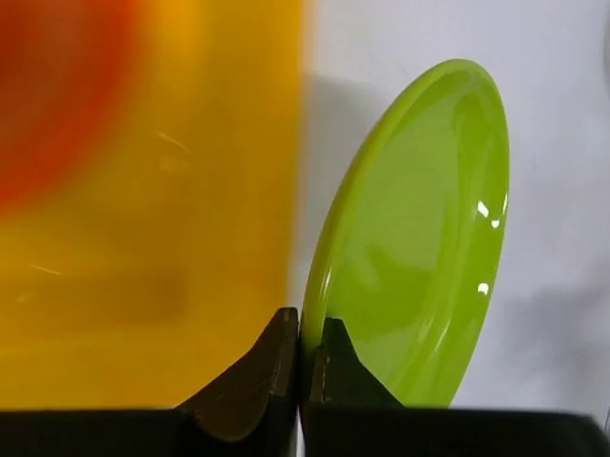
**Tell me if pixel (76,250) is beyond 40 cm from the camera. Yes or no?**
No

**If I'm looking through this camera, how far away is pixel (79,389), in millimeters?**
186 mm

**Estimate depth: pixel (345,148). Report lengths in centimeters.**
28.8 cm

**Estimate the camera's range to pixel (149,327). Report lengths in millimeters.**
232 mm

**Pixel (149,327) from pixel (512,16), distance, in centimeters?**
31.5 cm

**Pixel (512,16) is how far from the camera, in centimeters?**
35.9 cm

